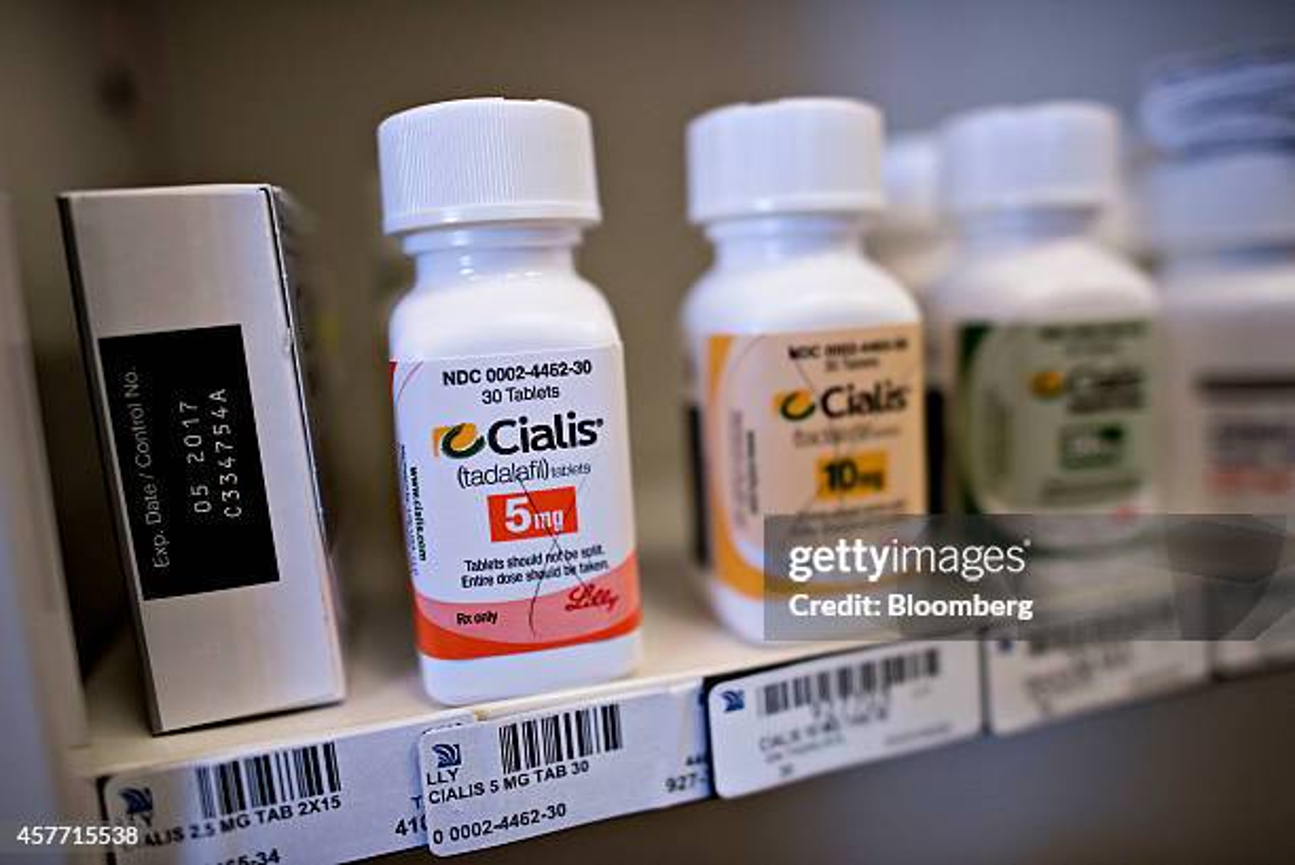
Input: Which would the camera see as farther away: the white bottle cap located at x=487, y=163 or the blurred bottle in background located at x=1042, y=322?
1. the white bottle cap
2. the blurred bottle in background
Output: 2. the blurred bottle in background
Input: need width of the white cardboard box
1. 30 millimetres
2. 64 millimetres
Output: 1. 30 millimetres
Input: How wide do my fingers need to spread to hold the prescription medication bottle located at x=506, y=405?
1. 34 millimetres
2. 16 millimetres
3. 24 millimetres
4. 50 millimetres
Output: 1. 34 millimetres
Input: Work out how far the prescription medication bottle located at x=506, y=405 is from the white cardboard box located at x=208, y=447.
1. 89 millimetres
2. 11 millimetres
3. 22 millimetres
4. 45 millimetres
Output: 4. 45 millimetres
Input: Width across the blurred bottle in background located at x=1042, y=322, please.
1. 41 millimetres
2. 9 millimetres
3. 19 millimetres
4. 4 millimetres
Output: 1. 41 millimetres
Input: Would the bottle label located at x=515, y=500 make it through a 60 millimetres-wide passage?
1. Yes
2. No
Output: 1. Yes
